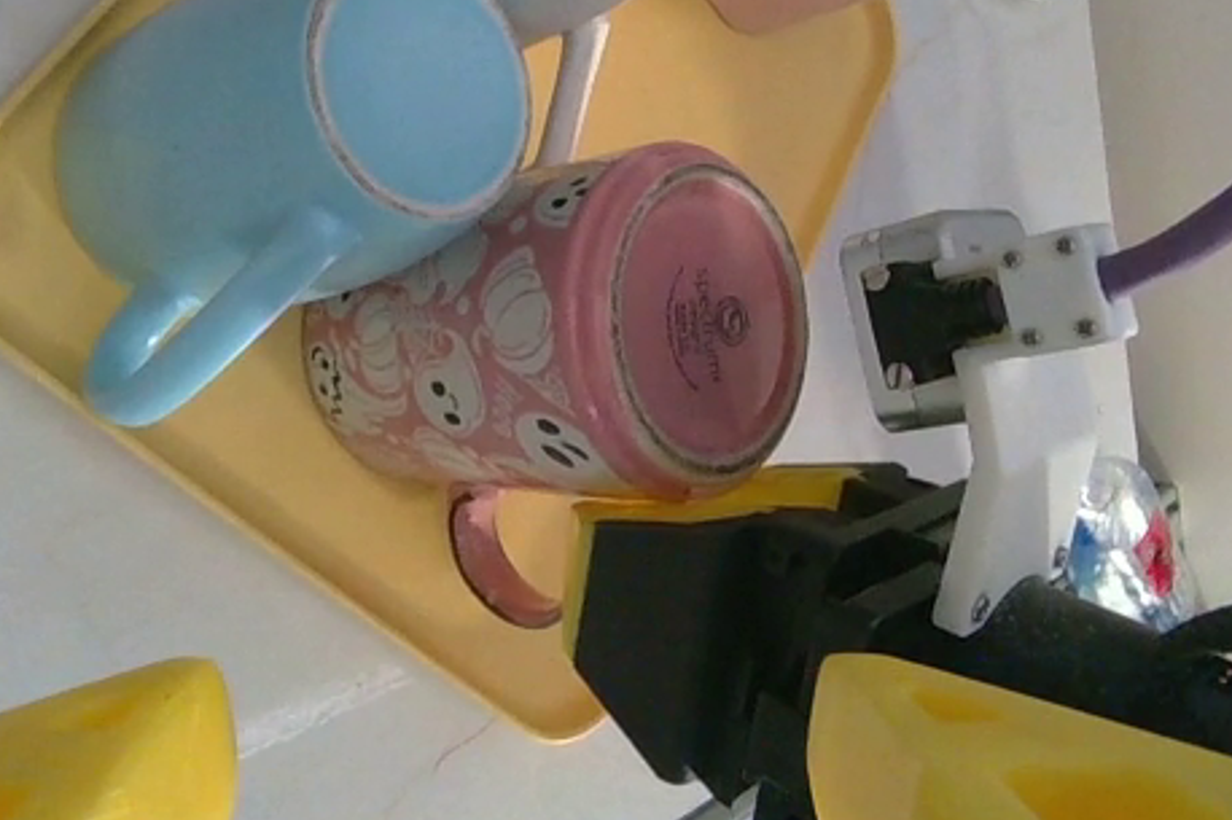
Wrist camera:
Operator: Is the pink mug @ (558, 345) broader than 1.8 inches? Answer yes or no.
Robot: Yes
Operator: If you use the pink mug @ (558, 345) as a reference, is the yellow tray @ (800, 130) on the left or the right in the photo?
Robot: right
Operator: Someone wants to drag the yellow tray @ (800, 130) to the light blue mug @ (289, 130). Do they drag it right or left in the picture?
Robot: left
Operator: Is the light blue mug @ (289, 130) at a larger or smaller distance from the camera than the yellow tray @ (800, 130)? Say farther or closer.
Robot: closer
